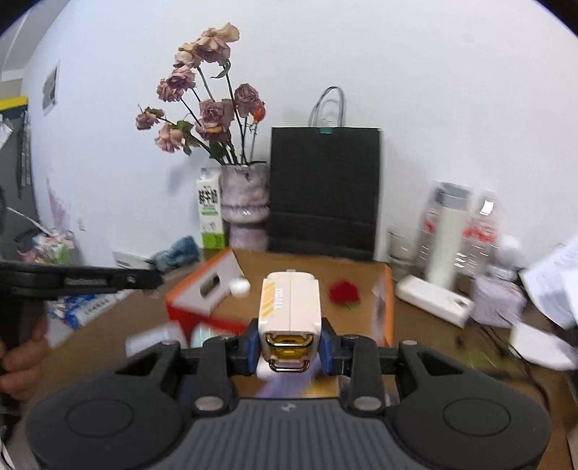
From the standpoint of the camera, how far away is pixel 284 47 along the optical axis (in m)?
0.54

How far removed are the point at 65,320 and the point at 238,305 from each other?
1.52 m

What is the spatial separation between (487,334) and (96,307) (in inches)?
69.08

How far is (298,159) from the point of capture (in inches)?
21.98

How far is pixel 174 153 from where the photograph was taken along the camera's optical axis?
2.653 ft

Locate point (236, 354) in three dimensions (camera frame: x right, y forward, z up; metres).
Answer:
(-0.019, 0.091, -0.034)

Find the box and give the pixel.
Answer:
[311, 268]

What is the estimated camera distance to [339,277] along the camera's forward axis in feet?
1.69

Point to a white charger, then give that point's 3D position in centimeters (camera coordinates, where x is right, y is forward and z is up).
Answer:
[291, 300], at (0.0, 12.8, -2.0)

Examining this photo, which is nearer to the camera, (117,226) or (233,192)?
(233,192)

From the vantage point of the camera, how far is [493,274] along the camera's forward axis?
521mm

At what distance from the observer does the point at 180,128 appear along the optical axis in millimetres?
548

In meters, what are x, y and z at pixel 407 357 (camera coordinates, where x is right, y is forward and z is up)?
(0.038, 0.077, -0.032)

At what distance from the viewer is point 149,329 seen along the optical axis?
16.52 inches

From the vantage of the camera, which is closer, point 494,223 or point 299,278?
point 299,278

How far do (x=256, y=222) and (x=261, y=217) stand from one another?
21 millimetres

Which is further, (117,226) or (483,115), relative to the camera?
(117,226)

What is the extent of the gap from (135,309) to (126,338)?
93mm

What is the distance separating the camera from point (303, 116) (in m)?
0.60
